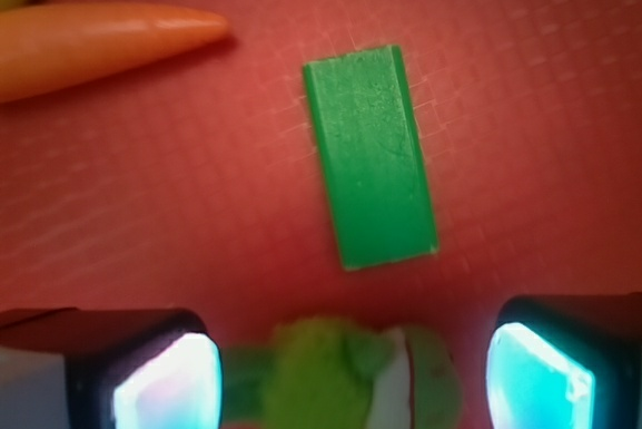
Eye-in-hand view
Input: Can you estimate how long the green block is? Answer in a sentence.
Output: I'd say 6.0 cm.
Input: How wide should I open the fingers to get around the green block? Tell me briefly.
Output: The green block: about 2.9 cm.
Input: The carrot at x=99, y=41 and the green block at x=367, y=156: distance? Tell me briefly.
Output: Looks like 8.5 cm.
